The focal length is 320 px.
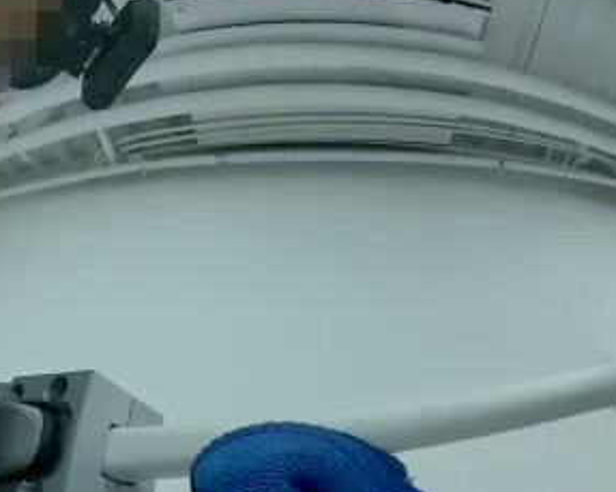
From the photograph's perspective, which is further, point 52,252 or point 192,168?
point 192,168

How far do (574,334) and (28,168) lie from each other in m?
3.047

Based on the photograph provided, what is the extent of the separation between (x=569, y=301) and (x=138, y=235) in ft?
5.826

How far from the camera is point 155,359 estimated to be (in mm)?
885

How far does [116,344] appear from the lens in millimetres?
918

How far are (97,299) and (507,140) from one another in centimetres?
212.7

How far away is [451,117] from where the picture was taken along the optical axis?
1.542m

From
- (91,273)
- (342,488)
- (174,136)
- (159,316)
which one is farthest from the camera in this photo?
(174,136)

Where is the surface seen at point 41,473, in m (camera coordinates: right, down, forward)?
(-0.102, 0.079, 0.078)

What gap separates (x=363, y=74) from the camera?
1407 millimetres

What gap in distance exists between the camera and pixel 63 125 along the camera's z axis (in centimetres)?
132.6

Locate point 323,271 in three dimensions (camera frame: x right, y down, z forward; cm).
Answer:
(5.3, 8.9, 115.1)

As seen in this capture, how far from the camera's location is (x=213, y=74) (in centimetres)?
137.5

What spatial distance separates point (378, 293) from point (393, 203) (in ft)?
1.684

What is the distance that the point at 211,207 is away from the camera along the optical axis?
1.398 meters

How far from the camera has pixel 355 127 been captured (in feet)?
5.201

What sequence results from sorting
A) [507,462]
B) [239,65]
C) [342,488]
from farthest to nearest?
[239,65]
[507,462]
[342,488]

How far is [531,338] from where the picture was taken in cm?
99.0

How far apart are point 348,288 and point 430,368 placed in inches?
14.72

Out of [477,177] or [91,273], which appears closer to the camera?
[91,273]

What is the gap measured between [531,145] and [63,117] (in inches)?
97.69

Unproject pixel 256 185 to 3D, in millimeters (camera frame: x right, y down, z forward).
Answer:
(-230, -277, 1507)

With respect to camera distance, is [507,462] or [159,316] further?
[159,316]
